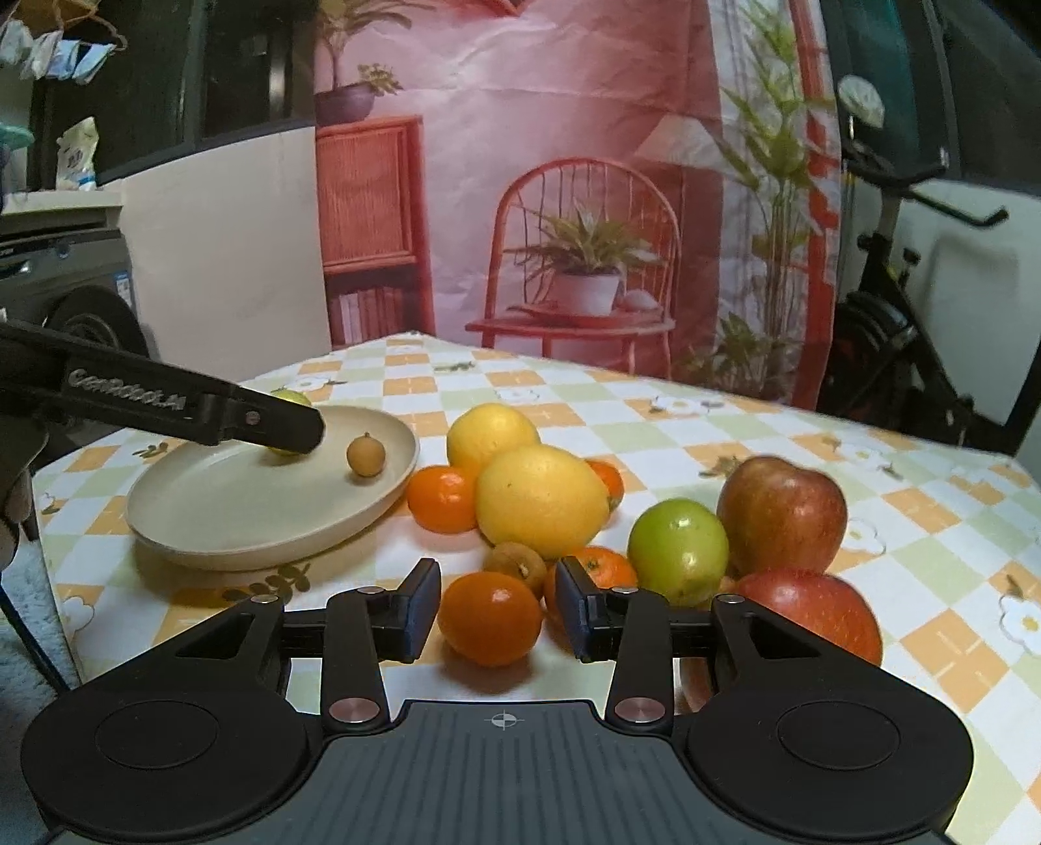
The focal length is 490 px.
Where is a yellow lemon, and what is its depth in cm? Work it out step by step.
Pixel: (540, 497)
Edges: (476, 482), (607, 518)
Size in the image = sqrt((607 - 476)**2 + (518 - 482)**2) = 136 px
Real size ~ 6.3 cm
Depth = focal length * real size / size in the image = 490 * 6.3 / 136 = 22.7 cm
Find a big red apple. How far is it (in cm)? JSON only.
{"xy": [782, 515], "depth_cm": 17.9}
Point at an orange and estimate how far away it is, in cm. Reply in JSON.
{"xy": [489, 617], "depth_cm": 16.5}
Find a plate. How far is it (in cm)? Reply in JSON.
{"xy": [233, 506], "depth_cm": 27.8}
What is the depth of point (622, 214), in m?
0.900
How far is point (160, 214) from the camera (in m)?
0.986
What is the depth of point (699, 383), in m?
1.093
